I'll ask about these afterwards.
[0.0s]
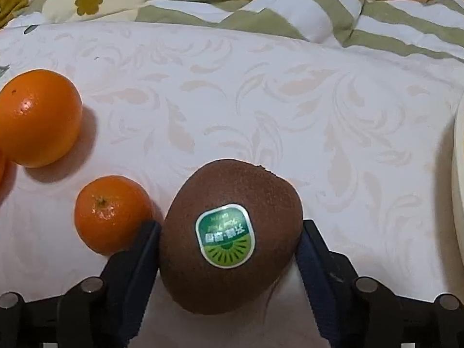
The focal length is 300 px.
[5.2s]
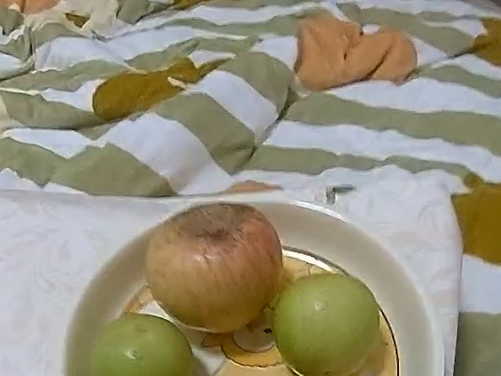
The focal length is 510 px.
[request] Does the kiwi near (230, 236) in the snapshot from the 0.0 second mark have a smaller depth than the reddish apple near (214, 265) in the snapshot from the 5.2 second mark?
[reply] yes
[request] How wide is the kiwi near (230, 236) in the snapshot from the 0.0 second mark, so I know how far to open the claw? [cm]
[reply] 5
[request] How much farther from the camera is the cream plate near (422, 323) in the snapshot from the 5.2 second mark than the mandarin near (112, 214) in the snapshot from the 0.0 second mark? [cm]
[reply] 14
